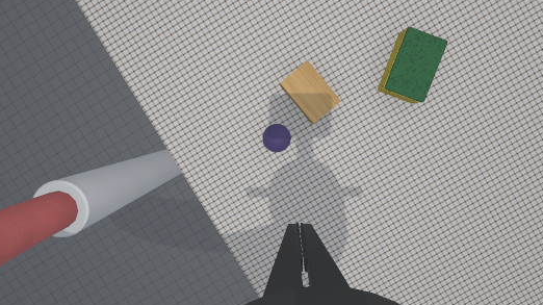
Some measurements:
> how far left or right do the fingers have to go to be in line with the sponge @ (412, 66)
Measure in millimetres.
175 mm to the right
> How far should you strafe to line up with the ball? Measure in millimetres.
15 mm to the left
> Which way to the block @ (309, 92) from the tool tip, left or right?
Right
> What is the full left/right, up/down, forward/back move of the jaws toward the point at (224, 28)? Measure in millimetres.
97 mm to the left; 142 mm up; 335 mm forward
